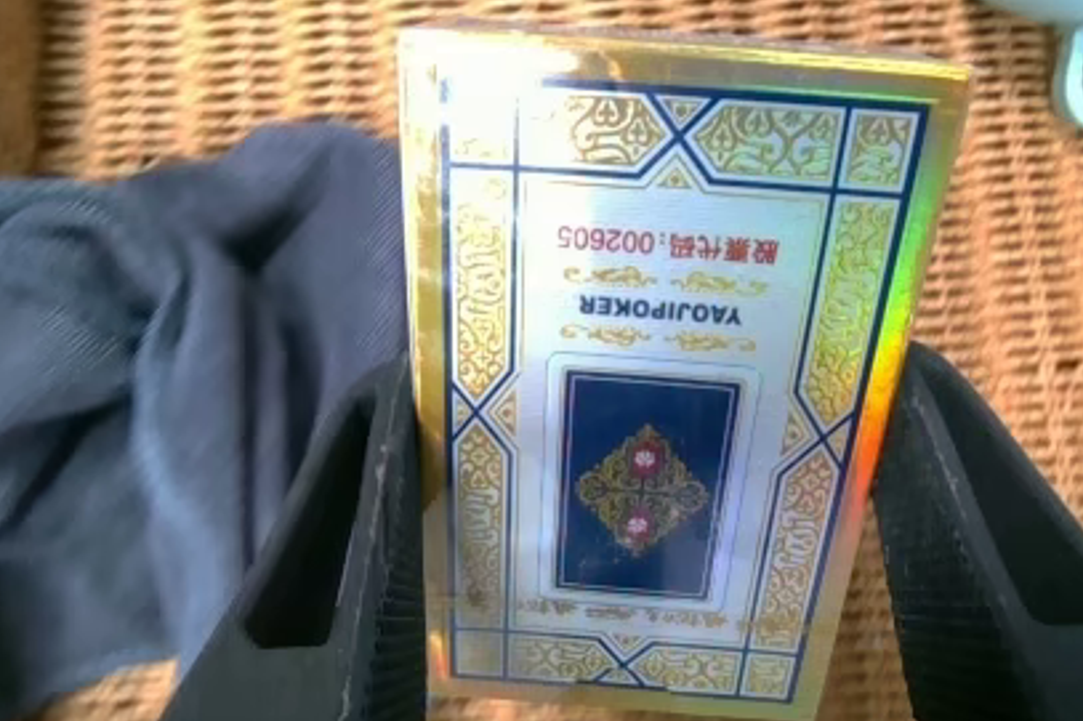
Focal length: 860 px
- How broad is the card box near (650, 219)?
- 0.06 m
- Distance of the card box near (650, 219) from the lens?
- 0.09 m
